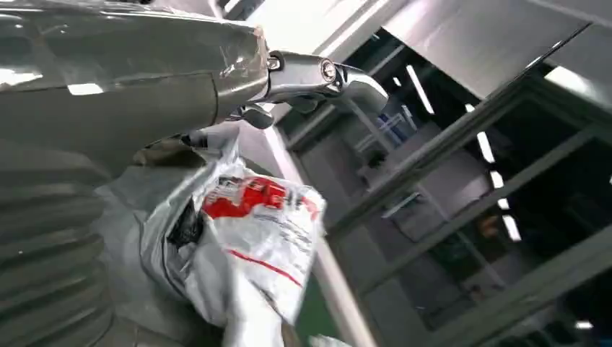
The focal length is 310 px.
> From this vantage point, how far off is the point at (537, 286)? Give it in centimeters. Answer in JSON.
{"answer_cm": 165.0}
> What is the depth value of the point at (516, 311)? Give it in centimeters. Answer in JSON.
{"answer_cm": 168.0}
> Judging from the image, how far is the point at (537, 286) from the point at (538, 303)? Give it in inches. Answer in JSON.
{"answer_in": 3.6}
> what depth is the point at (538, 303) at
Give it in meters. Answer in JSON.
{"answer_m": 1.641}
